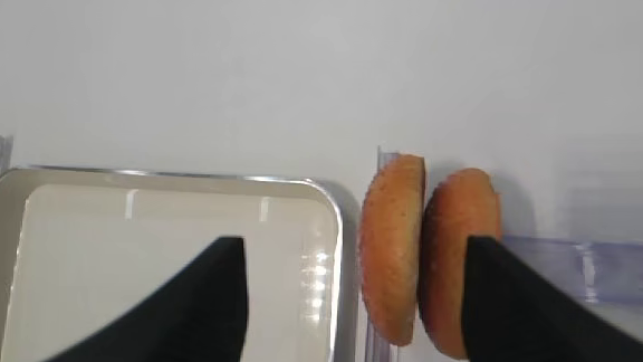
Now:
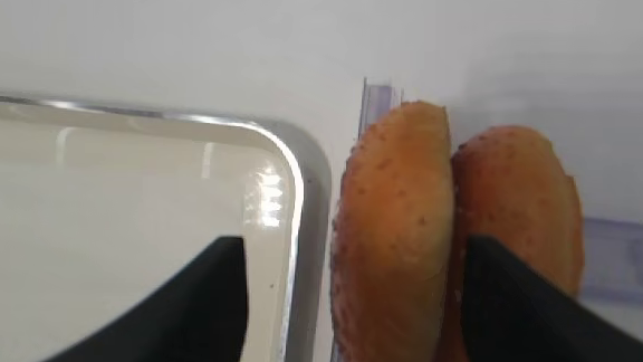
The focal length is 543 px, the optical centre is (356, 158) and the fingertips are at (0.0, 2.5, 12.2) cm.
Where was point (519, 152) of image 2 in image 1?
[467, 181]
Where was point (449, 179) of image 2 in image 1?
[420, 192]
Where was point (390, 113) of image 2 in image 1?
[389, 161]
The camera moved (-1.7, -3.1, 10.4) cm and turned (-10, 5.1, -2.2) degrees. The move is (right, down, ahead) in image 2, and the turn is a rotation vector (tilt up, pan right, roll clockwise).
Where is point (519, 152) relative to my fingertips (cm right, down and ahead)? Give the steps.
Match in image 1: (467, 181)
Lens distortion: small
Without the rotation = (467, 181) rotated by (10, -5.1, 2.2) degrees = (419, 89)
Shift in x = 419 - 519 = -100 px
Pixels from centre = 419 - 356 = 63 px
Depth = (focal length × move right - pixels from centre × move ahead) / shift = (543 × (-1.7) - 63 × 10.4) / (-100) = (-923.1 - 655.2) / (-100) = -1578.3 / (-100) = 15.8 cm
Right of the camera = (x - centre x) × depth / focal length = (519 - 356) × 15.8 / 543 = 4.7 cm
Down from the camera = (y - centre y) × depth / focal length = (152 - 158) × 15.8 / 543 = -0.2 cm
Offset = (right, down, depth) - fingertips = (4.7, -0.2, 15.8) - (0.0, 2.5, 12.2) = (4.7, -2.7, 3.6) cm
Would the fingertips close on that exact spot? no
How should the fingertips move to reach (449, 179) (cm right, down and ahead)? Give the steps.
Match in image 1: (420, 192)
Lens distortion: small
Without the rotation = (420, 192) rotated by (10, -5.1, 2.2) degrees = (372, 98)
Shift in y = 98 - 179 = -81 px
Pixels from centre = 98 - 158 = -60 px
Depth = (focal length × move down - pixels from centre × move ahead) / shift = (543 × (-3.1) - (-60) × 10.4) / (-81) = (-1683.3 - (-624)) / (-81) = -1059.3 / (-81) = 13.1 cm
Right of the camera = (x - centre x) × depth / focal length = (449 - 356) × 13.1 / 543 = 2.2 cm
Down from the camera = (y - centre y) × depth / focal length = (179 - 158) × 13.1 / 543 = 0.5 cm
Offset = (right, down, depth) - fingertips = (2.2, 0.5, 13.1) - (0.0, 2.5, 12.2) = (2.2, -2.0, 0.9) cm
Would the fingertips close on that exact spot? no
